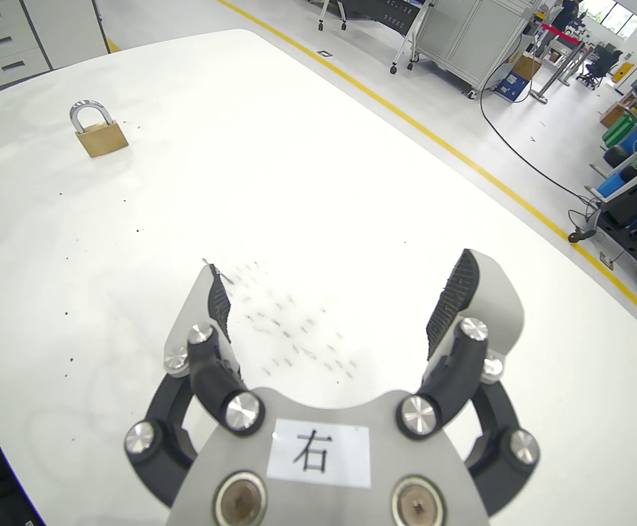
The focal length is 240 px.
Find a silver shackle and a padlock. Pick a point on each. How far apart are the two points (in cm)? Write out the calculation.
Silver shackle: at (93, 103), depth ~ 24.3 cm
Padlock: at (102, 137), depth ~ 26.1 cm
Gap across the image ~ 3.2 cm
Depth gap = 26.1 - 24.3 = 1.8 cm
Total distance = sqrt(gap across the image**2 + depth gap**2) = sqrt(3.2**2 + 1.8**2) = 3.7 cm
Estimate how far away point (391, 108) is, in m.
1.97
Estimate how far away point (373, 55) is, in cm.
250.7
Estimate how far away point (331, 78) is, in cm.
203.0
